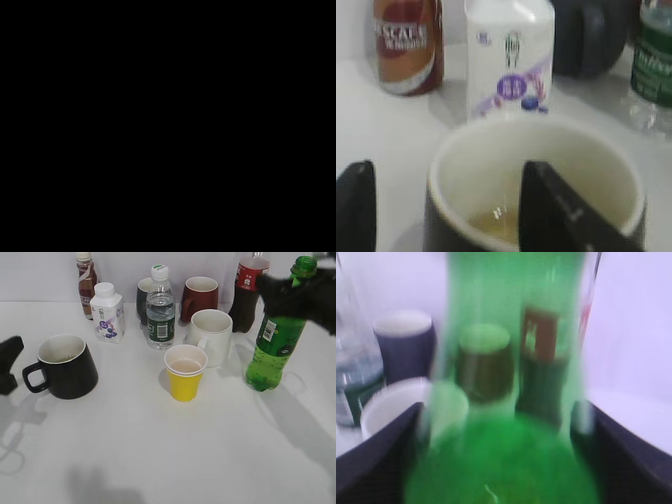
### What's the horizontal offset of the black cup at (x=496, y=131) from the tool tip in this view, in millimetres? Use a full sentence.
I need to move sideways to line up with the black cup at (x=496, y=131), and the move is 23 millimeters to the right.

